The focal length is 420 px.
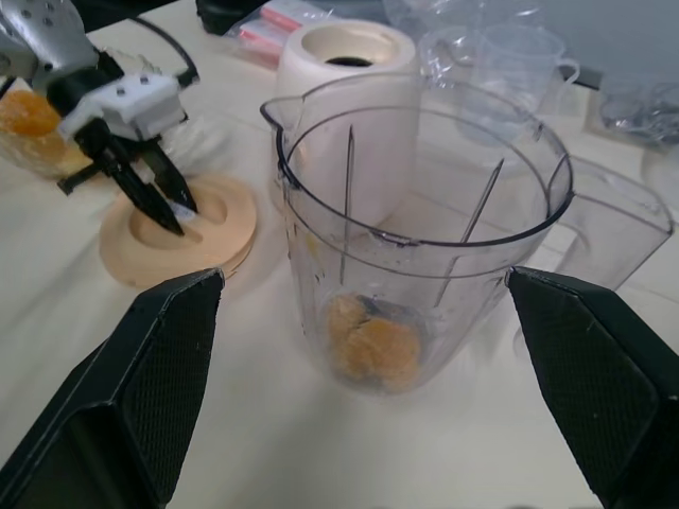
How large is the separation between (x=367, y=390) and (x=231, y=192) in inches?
8.85

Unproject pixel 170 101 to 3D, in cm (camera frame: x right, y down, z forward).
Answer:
(-11.2, -10.4, 28.5)

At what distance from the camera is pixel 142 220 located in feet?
1.20

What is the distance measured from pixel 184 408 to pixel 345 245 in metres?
0.10

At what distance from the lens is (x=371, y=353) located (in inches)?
9.81

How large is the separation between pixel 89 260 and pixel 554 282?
1.215 ft

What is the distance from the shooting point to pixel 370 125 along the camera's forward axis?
0.24 m

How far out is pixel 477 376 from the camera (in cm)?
30.2

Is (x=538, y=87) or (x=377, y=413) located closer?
(x=377, y=413)

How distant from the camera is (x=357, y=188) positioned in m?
0.28

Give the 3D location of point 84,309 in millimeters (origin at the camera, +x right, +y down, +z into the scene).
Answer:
(-194, 43, 322)

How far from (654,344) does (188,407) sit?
7.8 cm

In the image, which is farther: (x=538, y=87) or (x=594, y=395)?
(x=538, y=87)

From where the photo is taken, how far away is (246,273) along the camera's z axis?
35.7 cm

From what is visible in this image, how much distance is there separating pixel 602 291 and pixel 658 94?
2.057 feet

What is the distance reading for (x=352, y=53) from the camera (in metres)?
0.36

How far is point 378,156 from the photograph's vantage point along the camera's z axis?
260 millimetres

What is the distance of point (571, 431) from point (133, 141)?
0.33 meters

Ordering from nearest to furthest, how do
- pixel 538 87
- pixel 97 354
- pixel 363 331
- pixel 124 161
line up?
pixel 97 354 < pixel 363 331 < pixel 124 161 < pixel 538 87

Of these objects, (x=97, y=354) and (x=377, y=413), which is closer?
(x=97, y=354)

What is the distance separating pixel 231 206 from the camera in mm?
390

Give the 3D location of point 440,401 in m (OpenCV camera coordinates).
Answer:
(0.074, 0.103, 0.290)

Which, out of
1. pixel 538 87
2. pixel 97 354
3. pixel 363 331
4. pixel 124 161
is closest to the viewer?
pixel 97 354
